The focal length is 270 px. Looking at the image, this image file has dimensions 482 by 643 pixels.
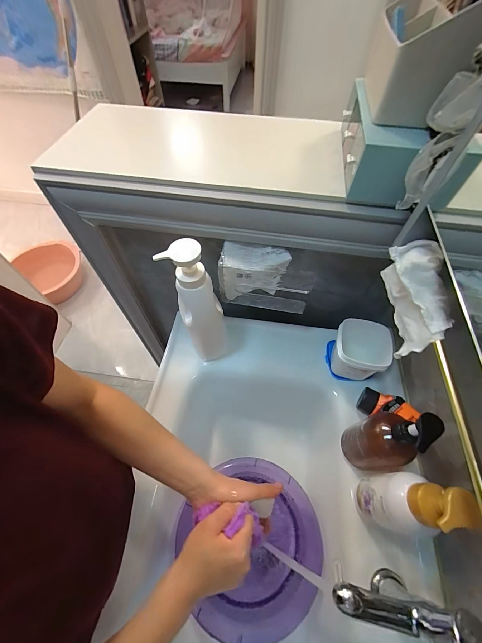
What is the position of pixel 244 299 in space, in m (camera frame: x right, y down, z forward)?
(0.007, -0.043, 0.527)

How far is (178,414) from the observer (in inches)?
24.94

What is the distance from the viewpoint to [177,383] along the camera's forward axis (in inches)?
24.21

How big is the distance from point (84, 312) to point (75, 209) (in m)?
1.222

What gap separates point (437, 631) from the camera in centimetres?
27.9

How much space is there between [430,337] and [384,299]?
1.129 ft

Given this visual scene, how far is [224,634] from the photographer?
1.342ft

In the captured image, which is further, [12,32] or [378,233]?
[12,32]

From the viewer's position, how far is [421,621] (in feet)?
0.974

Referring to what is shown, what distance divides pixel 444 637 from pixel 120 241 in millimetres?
712

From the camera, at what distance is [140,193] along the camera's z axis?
43.1cm

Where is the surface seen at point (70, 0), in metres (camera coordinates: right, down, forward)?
(-0.708, -1.330, 1.098)

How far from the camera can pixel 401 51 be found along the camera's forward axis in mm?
294

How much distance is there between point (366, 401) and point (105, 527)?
0.455 meters

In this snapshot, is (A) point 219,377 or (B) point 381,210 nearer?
(B) point 381,210

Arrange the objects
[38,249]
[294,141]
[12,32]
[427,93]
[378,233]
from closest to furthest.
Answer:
[427,93] < [378,233] < [294,141] < [12,32] < [38,249]

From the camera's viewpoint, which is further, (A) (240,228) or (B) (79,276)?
(B) (79,276)

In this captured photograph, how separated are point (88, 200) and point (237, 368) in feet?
1.417

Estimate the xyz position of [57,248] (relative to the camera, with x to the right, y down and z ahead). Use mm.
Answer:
(-1150, -454, 1659)

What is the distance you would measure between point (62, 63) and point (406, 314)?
181.8 cm

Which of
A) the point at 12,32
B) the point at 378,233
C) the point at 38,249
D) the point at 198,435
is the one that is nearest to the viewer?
the point at 378,233

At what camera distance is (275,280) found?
18.23 inches

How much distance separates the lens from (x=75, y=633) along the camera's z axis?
0.245 metres
